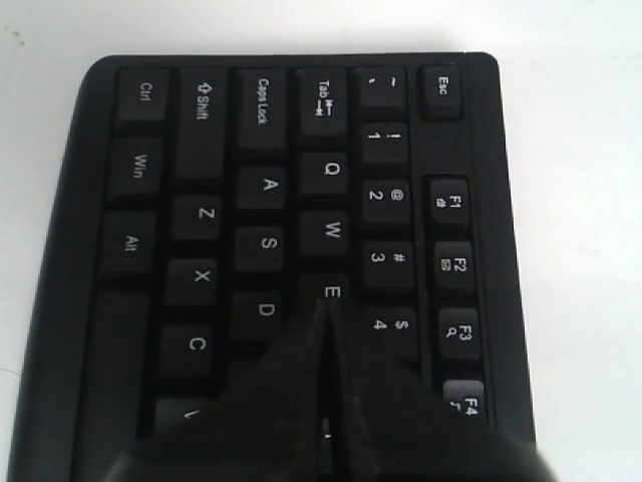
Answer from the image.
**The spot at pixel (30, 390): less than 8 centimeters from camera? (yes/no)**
No

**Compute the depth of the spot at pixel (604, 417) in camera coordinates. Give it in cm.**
I'd say 14.8 centimeters.

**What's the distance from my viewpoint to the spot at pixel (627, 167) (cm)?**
The camera is 16.6 centimeters from the spot at pixel (627, 167).

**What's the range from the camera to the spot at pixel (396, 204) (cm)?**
The spot at pixel (396, 204) sits about 14.5 centimeters away.

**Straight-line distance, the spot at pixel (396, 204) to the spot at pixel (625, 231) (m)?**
That's roughly 0.078 meters.

